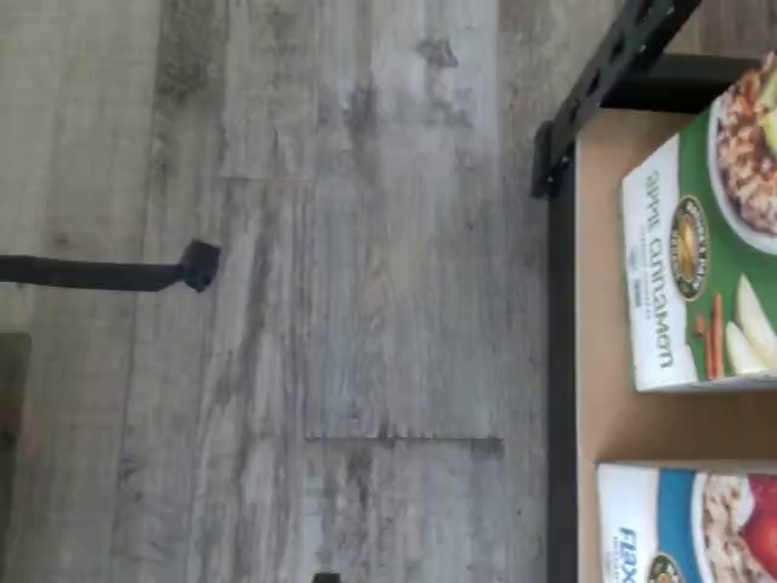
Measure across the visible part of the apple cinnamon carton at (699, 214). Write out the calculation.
Real size ≈ 12.6 cm
Edge pixels: (699, 115), (699, 388)
Apparent size = 388 - 115 = 273 px
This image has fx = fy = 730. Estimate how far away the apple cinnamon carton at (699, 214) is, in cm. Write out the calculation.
Distance from the camera = focal length · real size / apparent size = 730 · 12.6 / 273 = 33.7 cm
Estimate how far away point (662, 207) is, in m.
0.374
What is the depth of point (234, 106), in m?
0.526
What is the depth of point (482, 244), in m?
0.514
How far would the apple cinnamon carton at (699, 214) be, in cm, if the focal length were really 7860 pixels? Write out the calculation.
Distance from the camera = focal length · real size / apparent size = 7860 · 12.6 / 273 = 362.8 cm
